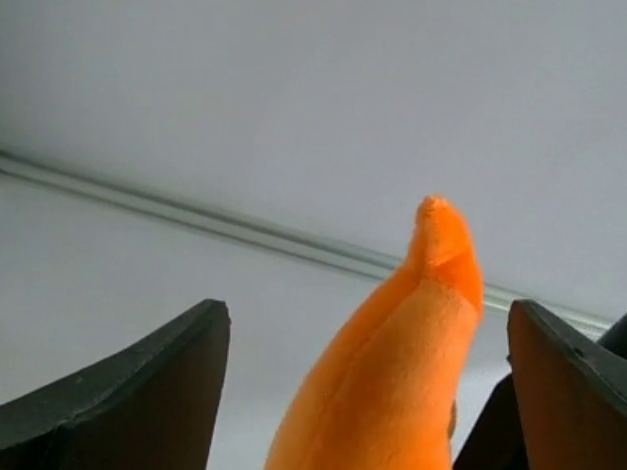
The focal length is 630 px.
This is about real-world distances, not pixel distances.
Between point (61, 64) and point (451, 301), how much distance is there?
1.842ft

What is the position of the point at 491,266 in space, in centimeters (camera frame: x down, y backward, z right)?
(4.1, -80.7, 23.5)

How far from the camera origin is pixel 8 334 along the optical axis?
694 millimetres

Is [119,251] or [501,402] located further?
[119,251]

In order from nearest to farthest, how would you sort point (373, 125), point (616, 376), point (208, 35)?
point (616, 376) → point (208, 35) → point (373, 125)

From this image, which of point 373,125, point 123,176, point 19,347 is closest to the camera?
point 373,125

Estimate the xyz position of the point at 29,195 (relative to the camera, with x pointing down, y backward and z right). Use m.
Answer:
(-0.046, -0.770, -0.330)

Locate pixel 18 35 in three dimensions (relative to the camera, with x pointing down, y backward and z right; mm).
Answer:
(-185, -607, -272)

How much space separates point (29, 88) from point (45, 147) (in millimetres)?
94

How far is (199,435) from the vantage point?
127 mm

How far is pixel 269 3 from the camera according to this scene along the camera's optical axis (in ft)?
1.716

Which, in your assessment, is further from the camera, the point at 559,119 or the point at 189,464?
the point at 559,119

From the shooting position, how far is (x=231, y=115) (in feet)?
2.126

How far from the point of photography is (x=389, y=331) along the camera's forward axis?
172mm

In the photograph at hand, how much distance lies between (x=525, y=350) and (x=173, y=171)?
656 millimetres

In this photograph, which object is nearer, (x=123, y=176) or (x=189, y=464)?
(x=189, y=464)

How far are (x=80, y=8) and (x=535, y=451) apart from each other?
22.22 inches

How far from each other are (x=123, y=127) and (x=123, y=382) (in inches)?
24.99

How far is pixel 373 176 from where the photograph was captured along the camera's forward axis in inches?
27.26

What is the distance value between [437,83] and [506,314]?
422 mm

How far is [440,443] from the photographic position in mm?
174

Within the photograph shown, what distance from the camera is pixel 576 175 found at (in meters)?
0.636

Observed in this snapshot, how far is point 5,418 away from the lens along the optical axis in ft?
0.274
